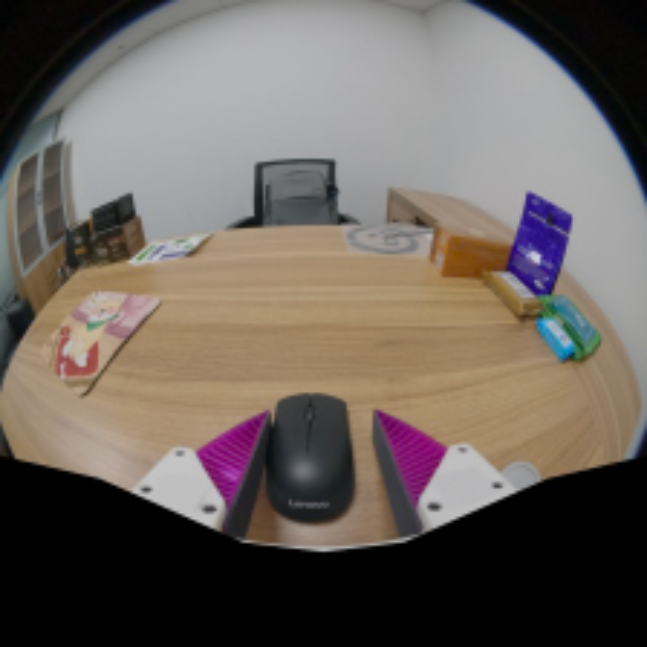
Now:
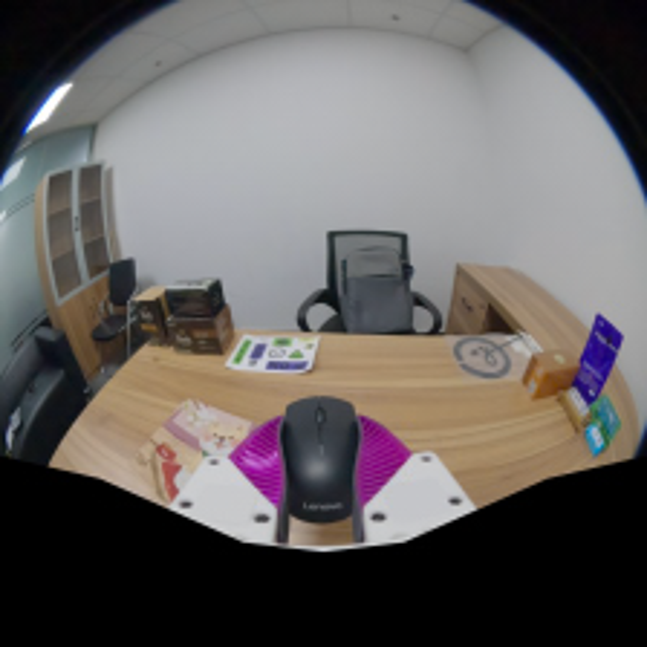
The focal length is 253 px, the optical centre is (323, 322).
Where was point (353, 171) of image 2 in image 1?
[288, 111]
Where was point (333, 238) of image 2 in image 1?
[261, 168]
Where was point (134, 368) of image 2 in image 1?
[67, 286]
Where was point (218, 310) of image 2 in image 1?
[127, 219]
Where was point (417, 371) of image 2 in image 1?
[297, 246]
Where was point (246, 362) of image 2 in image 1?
[146, 258]
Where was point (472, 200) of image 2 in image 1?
[412, 135]
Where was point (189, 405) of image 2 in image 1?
[92, 295]
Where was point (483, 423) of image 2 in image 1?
[363, 284]
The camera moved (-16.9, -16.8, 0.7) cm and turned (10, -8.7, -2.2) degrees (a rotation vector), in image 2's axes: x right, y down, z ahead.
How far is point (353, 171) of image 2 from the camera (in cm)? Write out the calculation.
In image 1: (288, 111)
Lens distortion: too large to triangulate
Estimated depth ≈ 137.3 cm
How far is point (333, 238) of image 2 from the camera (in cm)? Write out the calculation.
In image 1: (261, 168)
Lens distortion: too large to triangulate
Estimated depth ≈ 125.8 cm
